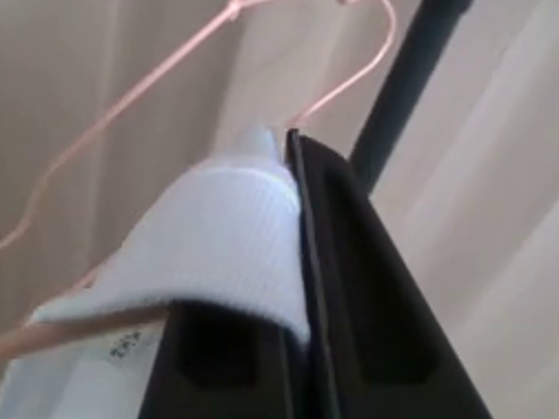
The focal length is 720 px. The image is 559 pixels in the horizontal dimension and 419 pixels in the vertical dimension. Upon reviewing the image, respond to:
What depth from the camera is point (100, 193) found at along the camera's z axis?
742mm

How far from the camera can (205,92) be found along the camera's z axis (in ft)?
2.153

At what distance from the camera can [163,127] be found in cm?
68.5

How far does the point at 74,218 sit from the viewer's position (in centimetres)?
76.9

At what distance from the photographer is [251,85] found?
653 mm

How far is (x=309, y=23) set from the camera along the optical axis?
23.88 inches

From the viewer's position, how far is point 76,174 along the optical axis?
714 millimetres

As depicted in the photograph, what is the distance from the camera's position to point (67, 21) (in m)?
0.582
